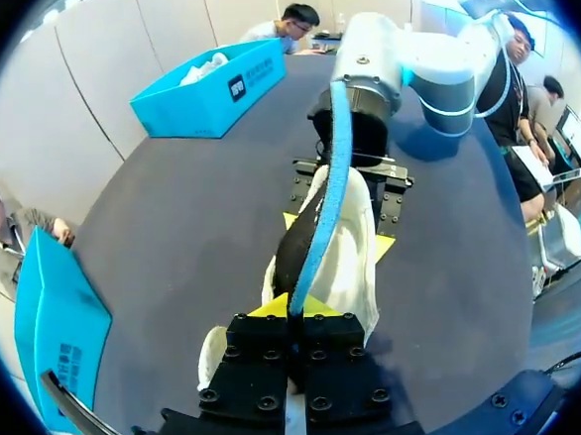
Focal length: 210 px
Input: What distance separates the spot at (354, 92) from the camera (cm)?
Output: 14.7 cm.
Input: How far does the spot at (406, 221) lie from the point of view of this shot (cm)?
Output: 25.0 cm.
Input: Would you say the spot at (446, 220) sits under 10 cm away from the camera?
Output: No.
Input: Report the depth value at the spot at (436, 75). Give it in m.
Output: 0.167 m.
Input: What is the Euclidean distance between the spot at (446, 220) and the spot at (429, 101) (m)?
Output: 0.177 m.
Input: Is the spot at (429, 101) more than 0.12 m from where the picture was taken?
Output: Yes.
